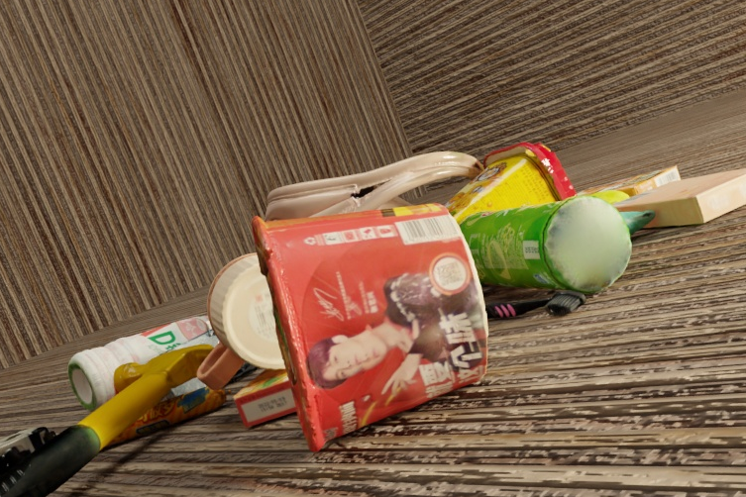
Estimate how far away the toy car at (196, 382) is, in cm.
85.7
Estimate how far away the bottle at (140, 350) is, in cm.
102.1
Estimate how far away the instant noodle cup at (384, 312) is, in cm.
52.3
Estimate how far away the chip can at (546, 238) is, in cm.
74.1
